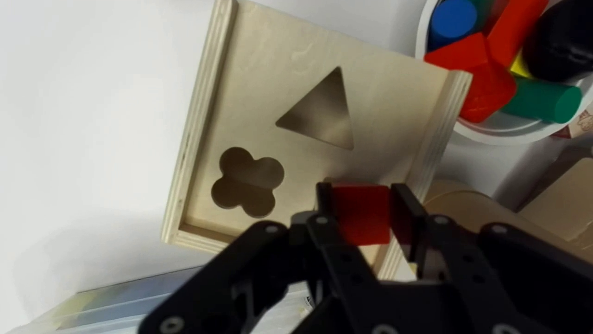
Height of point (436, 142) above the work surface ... 14 cm
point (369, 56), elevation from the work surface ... 13 cm
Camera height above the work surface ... 33 cm
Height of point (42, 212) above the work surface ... 0 cm
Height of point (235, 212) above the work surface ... 14 cm
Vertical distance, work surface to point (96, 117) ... 0 cm
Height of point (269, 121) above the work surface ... 13 cm
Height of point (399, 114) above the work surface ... 13 cm
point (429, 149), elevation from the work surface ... 14 cm
